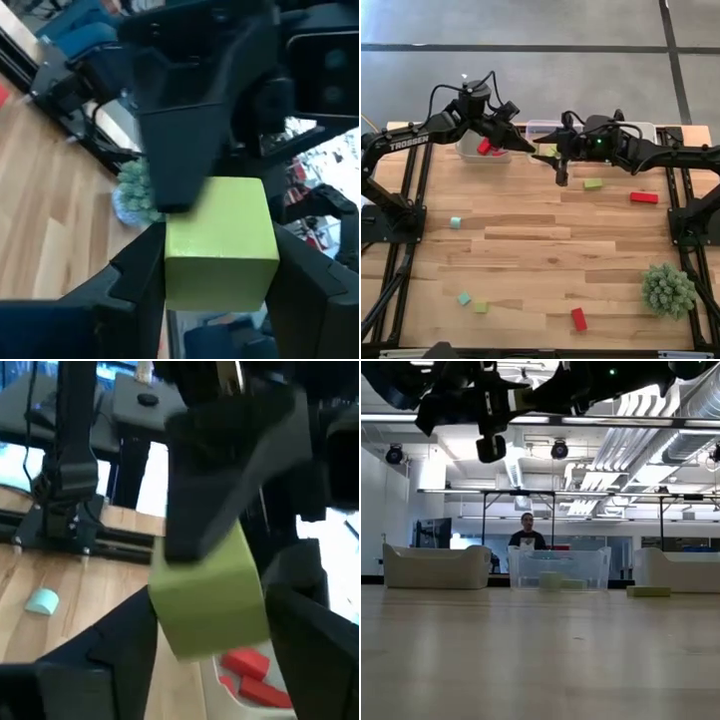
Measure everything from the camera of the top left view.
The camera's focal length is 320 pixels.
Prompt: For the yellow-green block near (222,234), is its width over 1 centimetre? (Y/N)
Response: Y.

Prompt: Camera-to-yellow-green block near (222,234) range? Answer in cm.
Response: Roughly 8.5 centimetres from the viewpoint.

